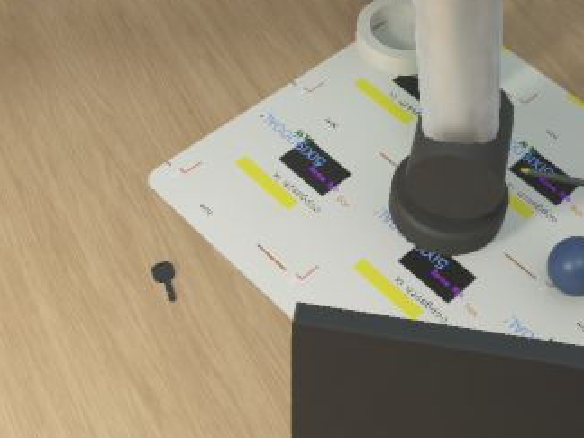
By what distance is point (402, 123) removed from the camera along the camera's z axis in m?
0.933

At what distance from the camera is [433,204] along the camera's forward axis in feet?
2.588

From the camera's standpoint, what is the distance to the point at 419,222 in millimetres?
815

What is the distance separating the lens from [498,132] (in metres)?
0.758

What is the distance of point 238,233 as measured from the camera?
0.849m

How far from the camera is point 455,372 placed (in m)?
0.285

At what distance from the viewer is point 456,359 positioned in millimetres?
278
